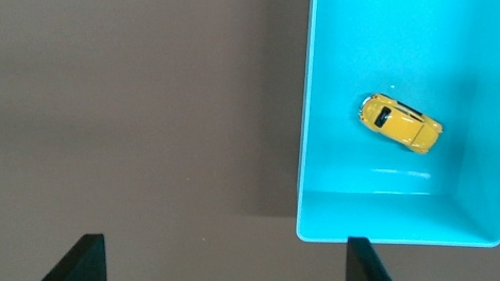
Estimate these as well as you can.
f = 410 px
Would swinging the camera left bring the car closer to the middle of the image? No
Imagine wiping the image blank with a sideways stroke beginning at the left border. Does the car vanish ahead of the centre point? No
